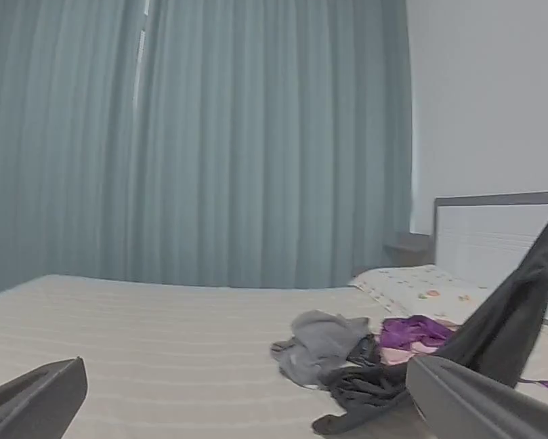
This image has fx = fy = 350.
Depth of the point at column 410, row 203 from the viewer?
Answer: 209.0 cm
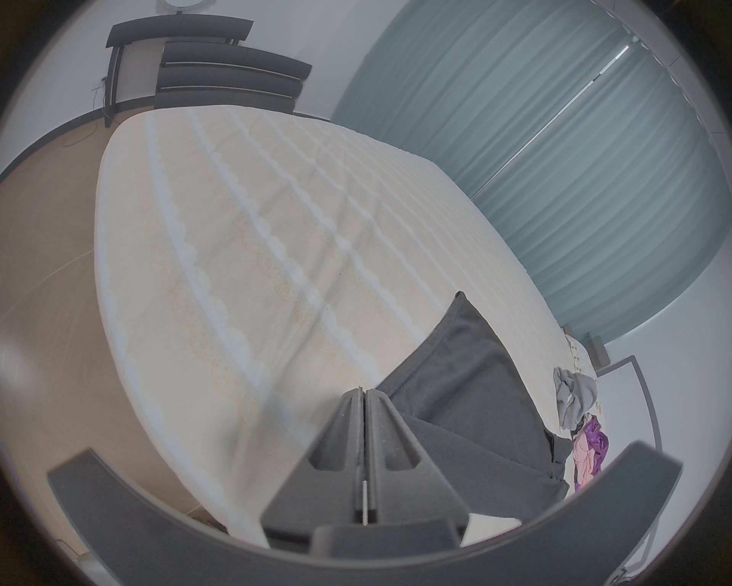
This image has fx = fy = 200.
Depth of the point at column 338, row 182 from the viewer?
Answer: 29.6 cm
